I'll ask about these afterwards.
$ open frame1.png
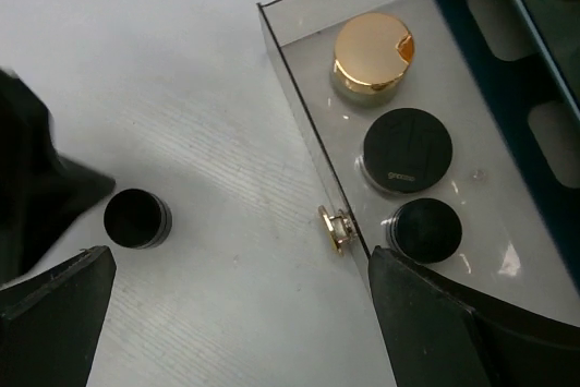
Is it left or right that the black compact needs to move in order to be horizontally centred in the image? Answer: left
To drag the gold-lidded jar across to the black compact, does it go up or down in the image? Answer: down
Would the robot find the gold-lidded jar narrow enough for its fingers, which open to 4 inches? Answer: yes
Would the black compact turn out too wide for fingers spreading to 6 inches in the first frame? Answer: no
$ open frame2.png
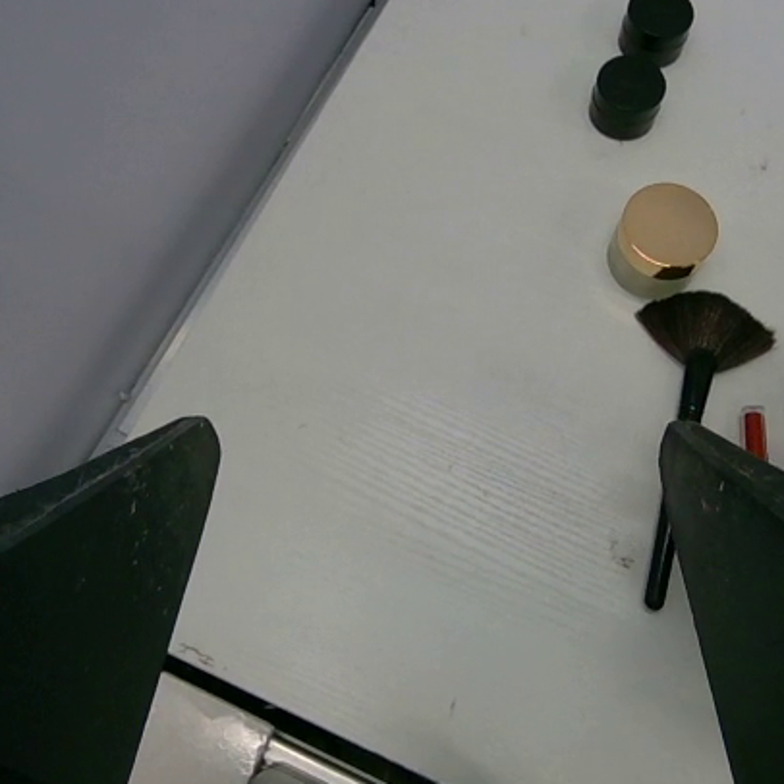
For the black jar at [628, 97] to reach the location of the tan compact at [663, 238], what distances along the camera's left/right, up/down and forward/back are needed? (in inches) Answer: right: 0.3 inches, down: 3.8 inches, back: 1.9 inches
